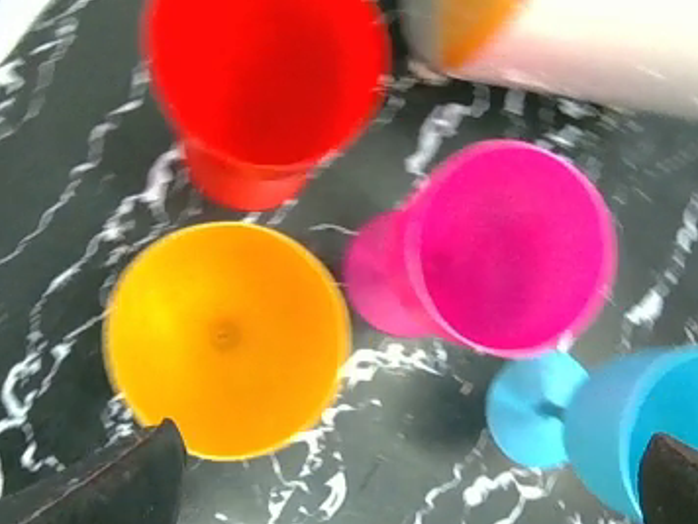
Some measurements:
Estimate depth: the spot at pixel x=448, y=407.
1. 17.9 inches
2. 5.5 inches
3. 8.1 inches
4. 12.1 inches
1. 17.9 inches
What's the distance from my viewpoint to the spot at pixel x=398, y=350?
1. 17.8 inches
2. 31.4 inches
1. 17.8 inches
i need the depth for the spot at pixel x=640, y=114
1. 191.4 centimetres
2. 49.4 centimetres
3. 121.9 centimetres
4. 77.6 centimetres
2. 49.4 centimetres
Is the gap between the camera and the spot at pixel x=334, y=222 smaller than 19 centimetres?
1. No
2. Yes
1. No
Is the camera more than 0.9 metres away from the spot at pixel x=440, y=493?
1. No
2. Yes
1. No
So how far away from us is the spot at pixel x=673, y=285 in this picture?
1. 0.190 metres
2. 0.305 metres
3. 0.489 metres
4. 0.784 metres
3. 0.489 metres
